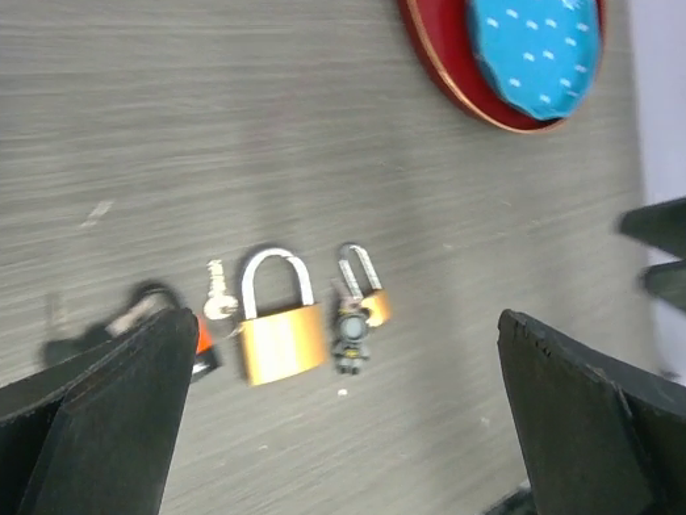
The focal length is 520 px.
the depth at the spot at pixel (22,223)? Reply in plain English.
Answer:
Seen from the camera, the spot at pixel (22,223) lies at a depth of 320 millimetres.
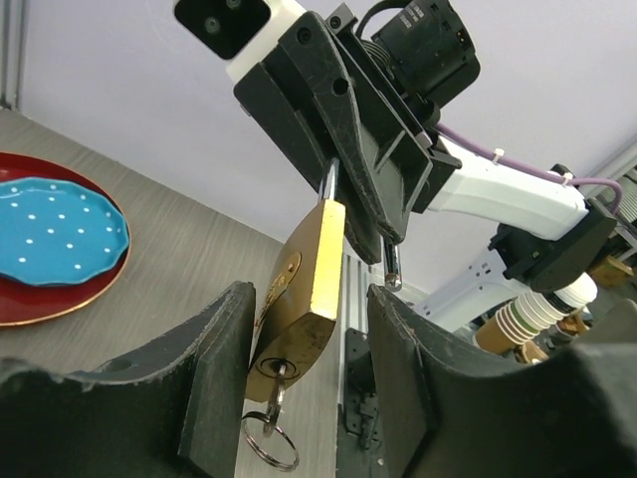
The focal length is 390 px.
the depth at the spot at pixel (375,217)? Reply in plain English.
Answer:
Seen from the camera, the spot at pixel (375,217) lies at a depth of 165 millimetres.
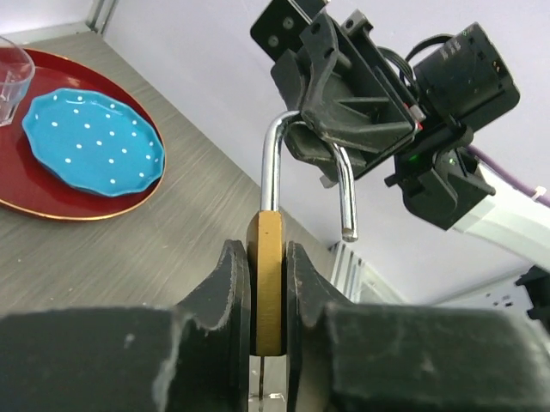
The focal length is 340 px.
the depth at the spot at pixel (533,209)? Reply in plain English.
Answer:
Seen from the camera, the spot at pixel (533,209) lies at a depth of 321 millimetres.
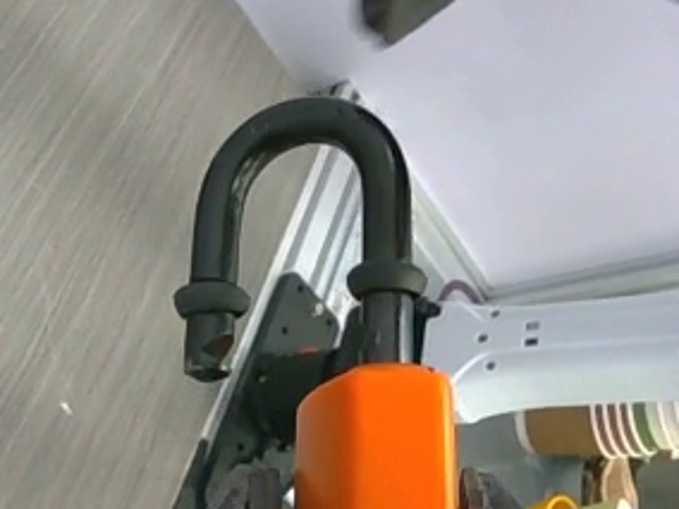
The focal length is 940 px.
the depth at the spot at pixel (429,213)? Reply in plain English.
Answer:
Seen from the camera, the spot at pixel (429,213) lies at a depth of 911 millimetres.
